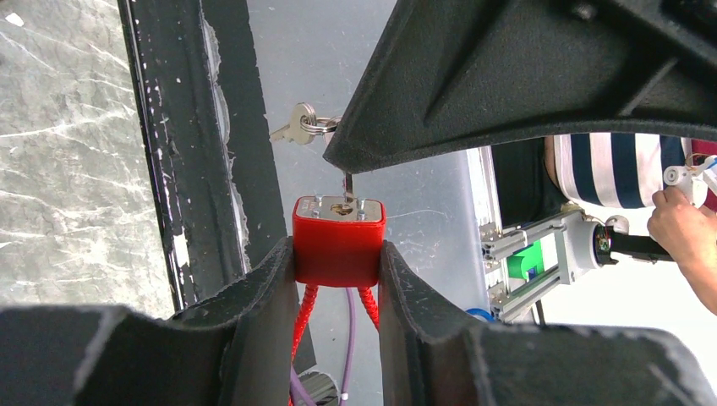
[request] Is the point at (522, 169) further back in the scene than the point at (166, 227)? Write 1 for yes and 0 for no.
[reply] 1
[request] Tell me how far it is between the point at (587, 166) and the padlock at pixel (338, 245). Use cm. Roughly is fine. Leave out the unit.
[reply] 84
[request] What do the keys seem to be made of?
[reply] Metal
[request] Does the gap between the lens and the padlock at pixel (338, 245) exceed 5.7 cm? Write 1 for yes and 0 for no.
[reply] 1
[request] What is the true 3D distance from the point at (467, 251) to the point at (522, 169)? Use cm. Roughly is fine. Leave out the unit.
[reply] 38
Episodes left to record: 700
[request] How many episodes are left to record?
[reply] 700 episodes
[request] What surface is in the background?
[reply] A smooth grey surface with a black edge
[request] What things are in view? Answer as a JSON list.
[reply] ["red padlock", "keys on a ring", "black gripper fingers", "purple cable", "metal frame", "green block", "person in a striped top"]
